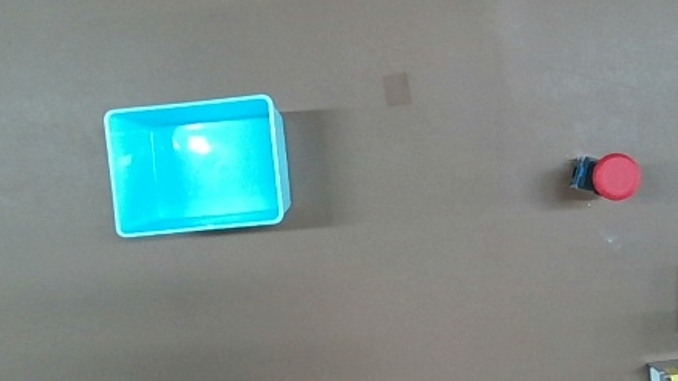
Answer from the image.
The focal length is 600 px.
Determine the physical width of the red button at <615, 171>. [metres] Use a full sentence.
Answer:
The real width of the red button at <615, 171> is roughly 0.038 metres.
